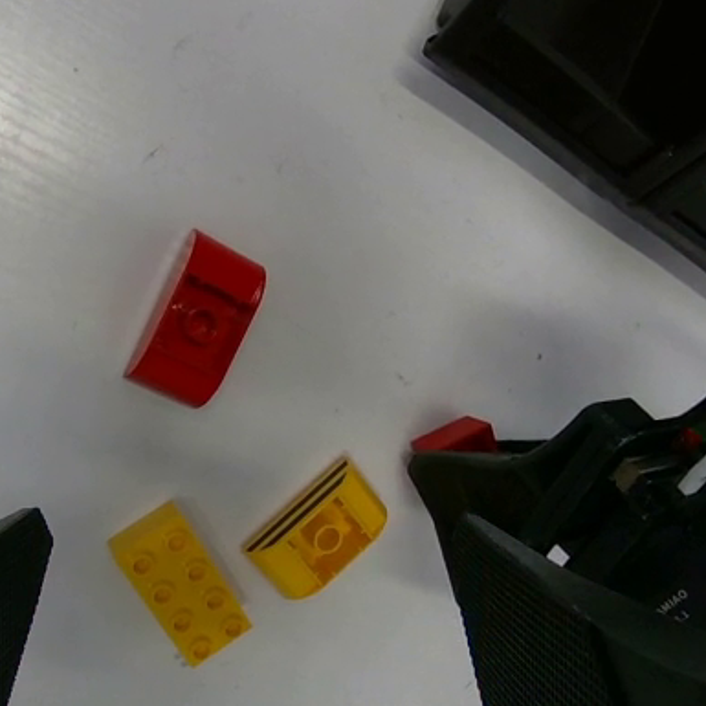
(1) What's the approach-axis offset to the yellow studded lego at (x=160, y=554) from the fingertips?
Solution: ~6.4 cm.
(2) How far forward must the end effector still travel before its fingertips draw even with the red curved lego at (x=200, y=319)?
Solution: ~12.2 cm.
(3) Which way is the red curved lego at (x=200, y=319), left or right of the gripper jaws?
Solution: Left.
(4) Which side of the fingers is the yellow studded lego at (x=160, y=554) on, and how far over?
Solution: Left 4.0 cm.
